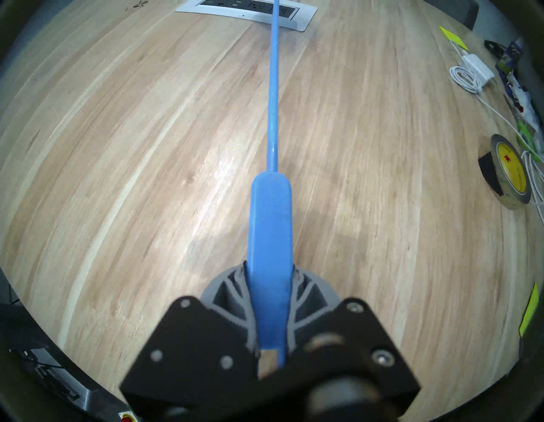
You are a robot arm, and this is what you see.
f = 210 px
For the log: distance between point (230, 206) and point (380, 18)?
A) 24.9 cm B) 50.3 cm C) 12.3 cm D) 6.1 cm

B)

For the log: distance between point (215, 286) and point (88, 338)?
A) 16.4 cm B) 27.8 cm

A)

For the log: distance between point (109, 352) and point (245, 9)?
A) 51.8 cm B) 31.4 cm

A)

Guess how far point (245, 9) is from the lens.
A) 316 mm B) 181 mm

A)

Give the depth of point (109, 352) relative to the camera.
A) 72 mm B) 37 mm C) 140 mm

C)

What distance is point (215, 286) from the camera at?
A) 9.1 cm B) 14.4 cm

A)

